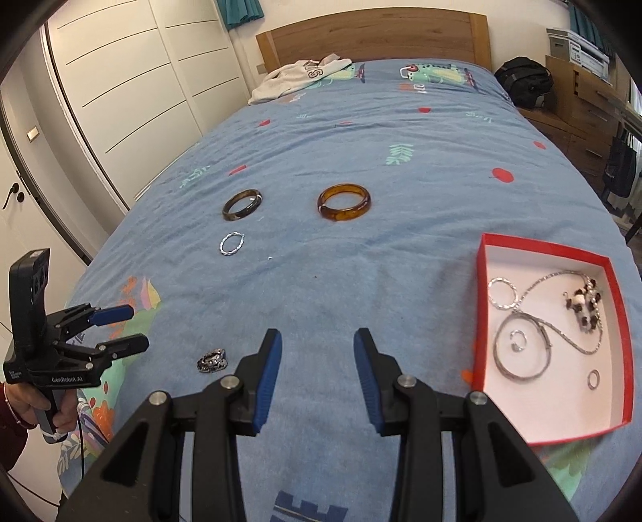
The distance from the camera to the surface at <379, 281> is 9.7 inches.
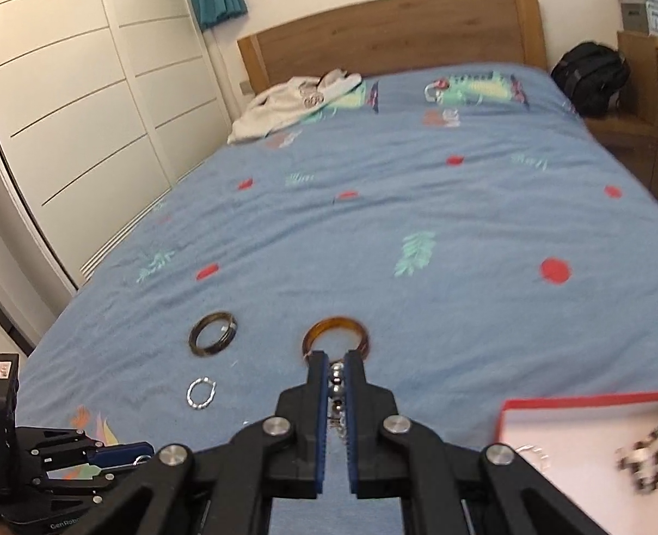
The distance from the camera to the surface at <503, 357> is 11.8 inches.
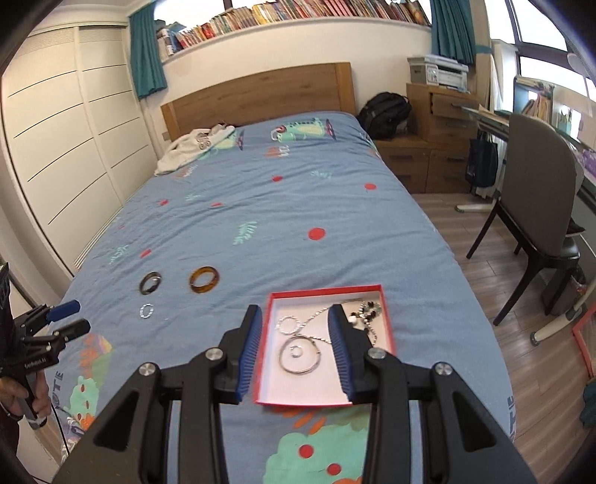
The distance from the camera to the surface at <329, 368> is 12.8 inches.
